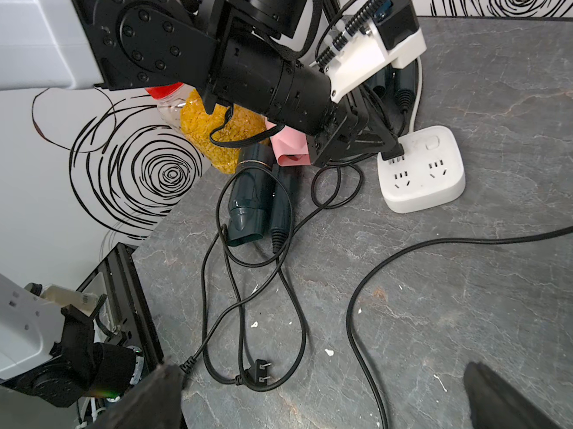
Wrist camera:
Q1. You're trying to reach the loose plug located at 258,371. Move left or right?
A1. left

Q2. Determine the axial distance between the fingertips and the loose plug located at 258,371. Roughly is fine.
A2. 0.17 m

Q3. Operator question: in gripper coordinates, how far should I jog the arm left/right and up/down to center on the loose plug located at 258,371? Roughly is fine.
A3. left: 0.08 m, then down: 0.22 m

